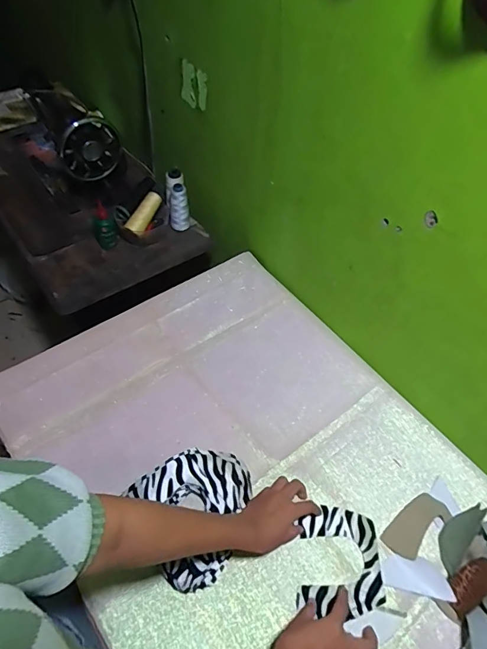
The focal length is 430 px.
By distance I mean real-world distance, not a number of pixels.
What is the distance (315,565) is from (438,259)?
0.473 m

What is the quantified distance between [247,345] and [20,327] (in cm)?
133.4

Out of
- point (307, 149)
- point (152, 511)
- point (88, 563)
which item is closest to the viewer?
point (88, 563)

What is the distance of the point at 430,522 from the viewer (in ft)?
2.168

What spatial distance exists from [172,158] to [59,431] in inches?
30.47

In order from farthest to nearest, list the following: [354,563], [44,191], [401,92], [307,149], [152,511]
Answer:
[44,191] > [307,149] > [354,563] > [401,92] > [152,511]

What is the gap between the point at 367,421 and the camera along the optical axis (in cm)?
76.8

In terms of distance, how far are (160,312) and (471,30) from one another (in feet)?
2.141

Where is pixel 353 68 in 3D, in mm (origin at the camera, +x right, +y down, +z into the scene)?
(153, -357, 601)

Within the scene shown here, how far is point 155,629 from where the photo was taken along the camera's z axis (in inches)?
22.45

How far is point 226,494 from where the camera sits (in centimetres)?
63.2

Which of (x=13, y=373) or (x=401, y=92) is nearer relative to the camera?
(x=401, y=92)

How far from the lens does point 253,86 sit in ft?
2.656

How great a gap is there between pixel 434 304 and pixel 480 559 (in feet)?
1.195

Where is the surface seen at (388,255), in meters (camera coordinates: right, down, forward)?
(0.231, -0.111, 0.688)

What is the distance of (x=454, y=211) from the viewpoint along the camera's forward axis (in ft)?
1.838

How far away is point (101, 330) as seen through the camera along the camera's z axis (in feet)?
2.776

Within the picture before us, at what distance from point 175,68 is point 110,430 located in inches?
30.52

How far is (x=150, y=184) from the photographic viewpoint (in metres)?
1.045

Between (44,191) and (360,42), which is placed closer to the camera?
(360,42)

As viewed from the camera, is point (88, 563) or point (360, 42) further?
point (360, 42)

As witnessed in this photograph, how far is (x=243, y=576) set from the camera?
2.014 ft

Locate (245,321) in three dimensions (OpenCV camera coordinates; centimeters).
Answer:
(0.4, -0.7, 90.2)
